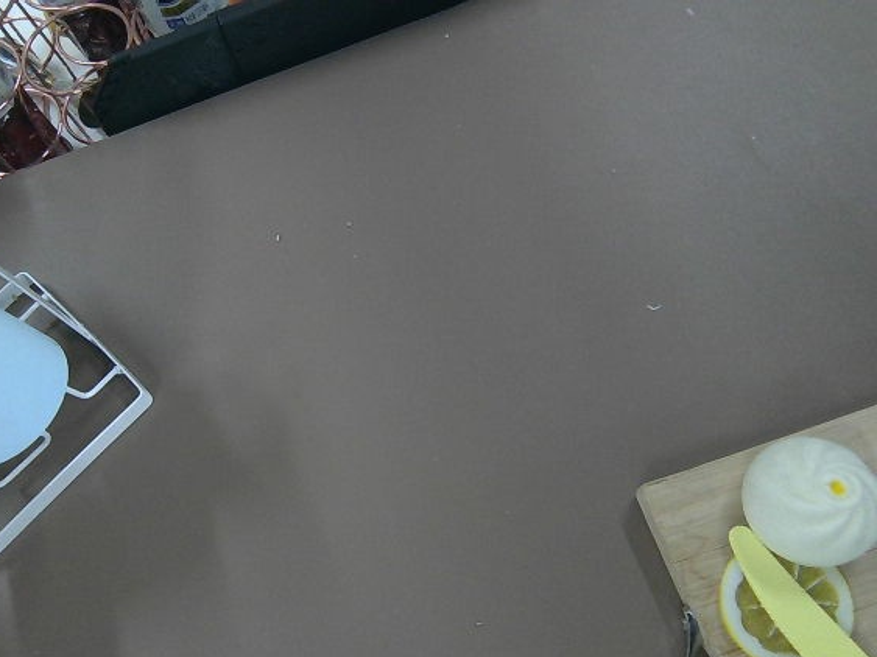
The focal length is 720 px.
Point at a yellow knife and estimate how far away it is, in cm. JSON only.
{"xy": [817, 637], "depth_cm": 31.8}
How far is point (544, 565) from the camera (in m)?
0.37
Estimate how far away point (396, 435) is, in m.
0.41
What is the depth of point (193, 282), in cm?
46.3
